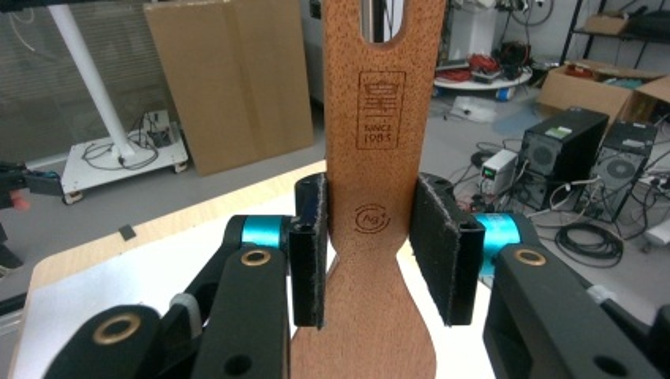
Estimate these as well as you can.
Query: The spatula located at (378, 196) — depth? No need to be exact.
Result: 0.09 m
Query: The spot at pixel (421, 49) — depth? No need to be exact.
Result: 0.08 m
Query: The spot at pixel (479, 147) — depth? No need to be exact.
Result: 2.05 m
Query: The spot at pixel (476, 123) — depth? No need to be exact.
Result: 2.31 m
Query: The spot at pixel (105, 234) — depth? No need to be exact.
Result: 1.62 m
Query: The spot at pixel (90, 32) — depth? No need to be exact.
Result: 2.03 m
